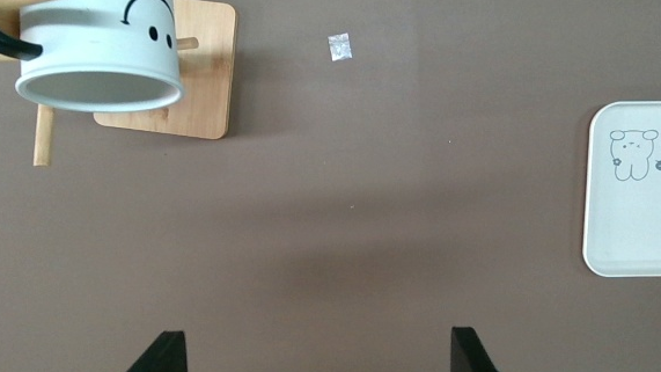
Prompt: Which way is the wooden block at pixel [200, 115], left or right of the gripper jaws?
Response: Confirmed: left.

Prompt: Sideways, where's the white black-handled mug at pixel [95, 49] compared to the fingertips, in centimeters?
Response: 13.3 cm to the left, approximately.

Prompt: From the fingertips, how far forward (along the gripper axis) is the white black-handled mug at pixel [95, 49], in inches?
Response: Estimated 3.8 in.

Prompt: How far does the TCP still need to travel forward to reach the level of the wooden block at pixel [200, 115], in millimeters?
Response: Approx. 384 mm.

